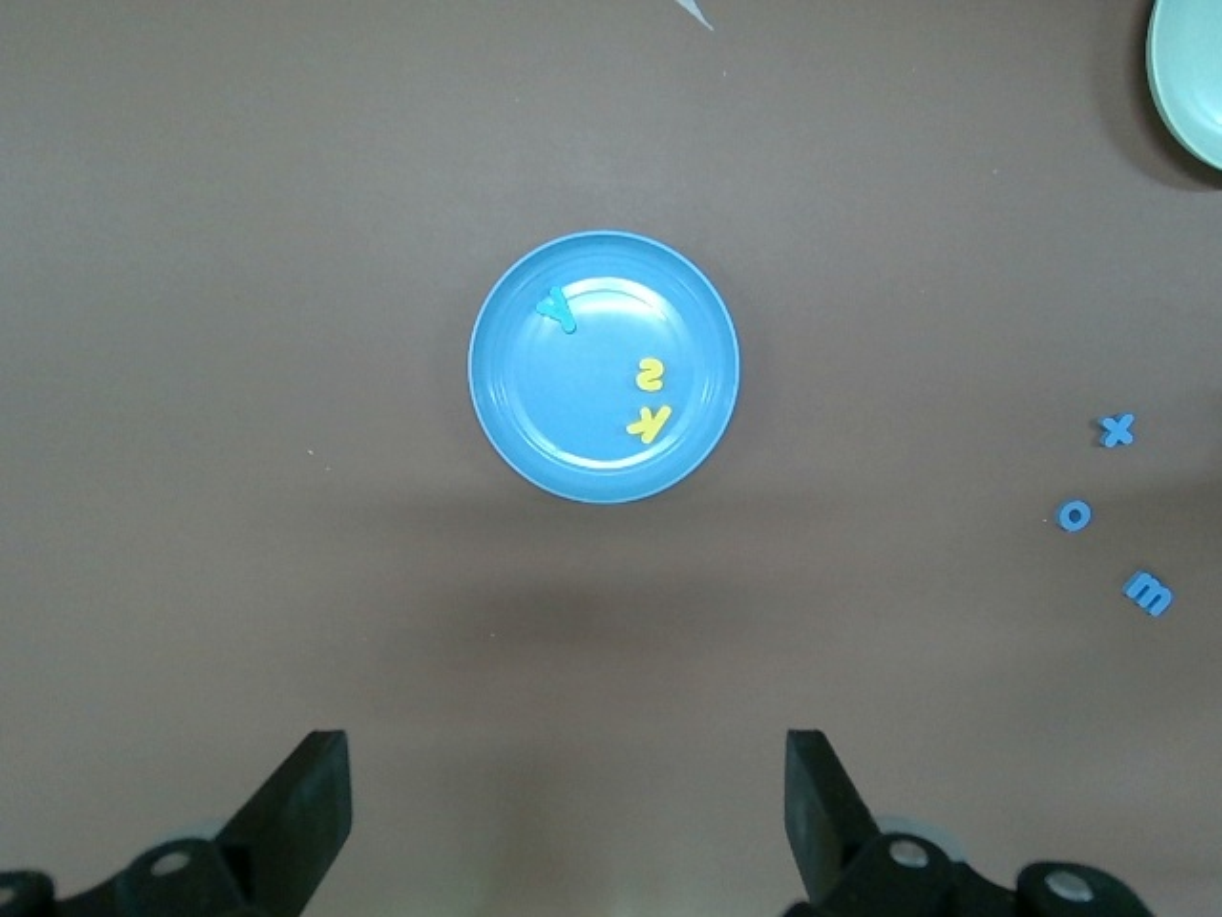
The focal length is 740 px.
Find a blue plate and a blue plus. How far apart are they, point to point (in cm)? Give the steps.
Blue plate: at (604, 344), depth ≈ 55.4 cm
Blue plus: at (1117, 428), depth ≈ 57.6 cm
Gap in the image plane ≈ 40.8 cm
Depth gap = 57.6 - 55.4 = 2.2 cm
Distance = sqrt(gap in the image plane^2 + depth gap^2) = sqrt(40.8^2 + 2.2^2) = 40.9 cm
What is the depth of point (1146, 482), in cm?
59.1
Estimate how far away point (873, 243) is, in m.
0.551
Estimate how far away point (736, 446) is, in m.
0.575
